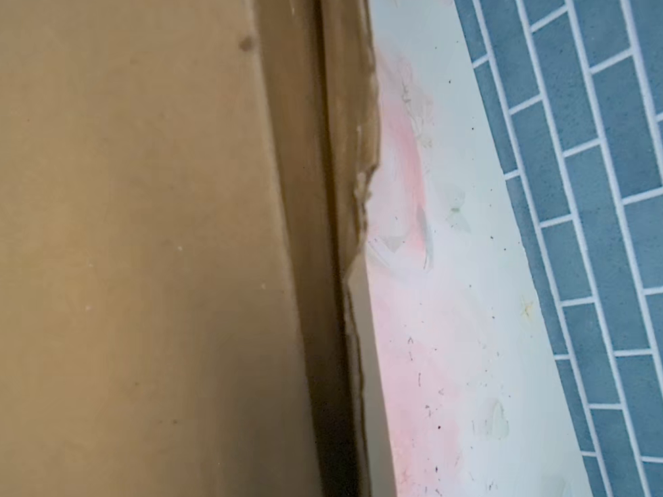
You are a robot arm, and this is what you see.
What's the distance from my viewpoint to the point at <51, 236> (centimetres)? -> Around 10.7 cm.
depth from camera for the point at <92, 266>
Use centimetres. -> Around 10.1 cm.
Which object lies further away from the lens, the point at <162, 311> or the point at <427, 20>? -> The point at <427, 20>.
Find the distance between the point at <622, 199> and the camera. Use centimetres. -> Around 51.2 cm.
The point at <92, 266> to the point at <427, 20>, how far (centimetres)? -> Around 47.1 cm.
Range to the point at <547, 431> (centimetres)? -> Around 50.5 cm.
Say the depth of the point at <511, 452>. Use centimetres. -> Around 44.4 cm.
